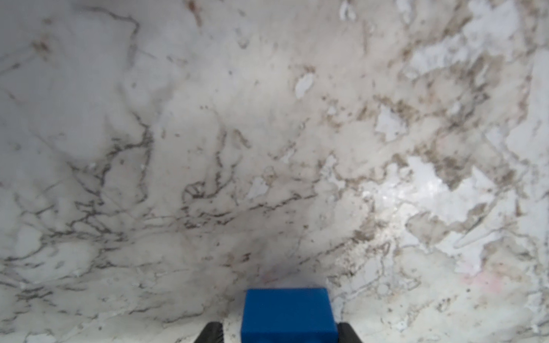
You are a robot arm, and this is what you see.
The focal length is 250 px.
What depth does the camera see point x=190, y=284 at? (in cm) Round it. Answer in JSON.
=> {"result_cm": 10}
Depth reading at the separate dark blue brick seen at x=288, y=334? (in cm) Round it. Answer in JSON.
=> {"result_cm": 8}
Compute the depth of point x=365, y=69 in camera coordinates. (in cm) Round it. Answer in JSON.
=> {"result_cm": 8}
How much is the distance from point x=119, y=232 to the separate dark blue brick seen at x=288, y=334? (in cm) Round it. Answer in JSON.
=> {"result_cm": 7}
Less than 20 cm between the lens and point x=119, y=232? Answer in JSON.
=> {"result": true}
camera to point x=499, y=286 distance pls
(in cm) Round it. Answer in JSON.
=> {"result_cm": 10}
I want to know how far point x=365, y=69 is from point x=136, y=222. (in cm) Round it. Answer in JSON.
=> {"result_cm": 9}
